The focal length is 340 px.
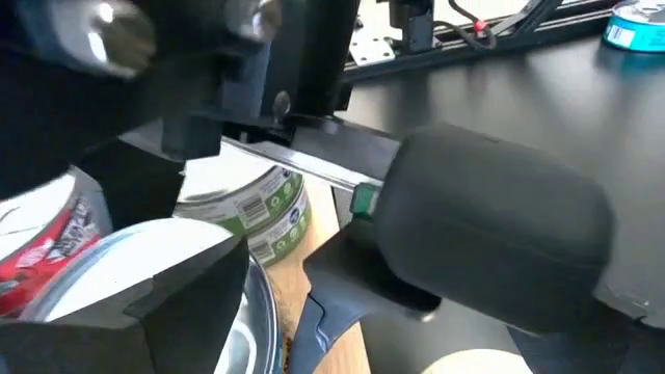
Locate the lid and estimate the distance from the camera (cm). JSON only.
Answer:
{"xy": [115, 274], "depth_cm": 12.6}

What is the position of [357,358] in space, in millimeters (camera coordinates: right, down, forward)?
(12, 89, 177)

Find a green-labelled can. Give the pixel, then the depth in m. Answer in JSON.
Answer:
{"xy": [261, 209], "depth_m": 0.183}

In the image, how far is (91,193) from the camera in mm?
125

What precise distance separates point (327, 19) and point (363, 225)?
0.186 ft

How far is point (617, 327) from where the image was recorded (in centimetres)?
6.1

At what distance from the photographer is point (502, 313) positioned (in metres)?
0.061

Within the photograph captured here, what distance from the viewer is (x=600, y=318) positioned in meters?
0.064

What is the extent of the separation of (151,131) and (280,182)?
90 mm

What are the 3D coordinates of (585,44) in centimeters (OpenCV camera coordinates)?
(33.5, -19.6, 44.6)

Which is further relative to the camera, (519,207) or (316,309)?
(316,309)

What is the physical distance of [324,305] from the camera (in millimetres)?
91

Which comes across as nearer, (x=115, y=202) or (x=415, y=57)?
(x=115, y=202)

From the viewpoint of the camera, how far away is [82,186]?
0.409 feet

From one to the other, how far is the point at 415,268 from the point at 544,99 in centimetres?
39.3

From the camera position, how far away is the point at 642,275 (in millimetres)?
214

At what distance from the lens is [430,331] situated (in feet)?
0.652

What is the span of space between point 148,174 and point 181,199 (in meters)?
0.034

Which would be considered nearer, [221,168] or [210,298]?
[210,298]
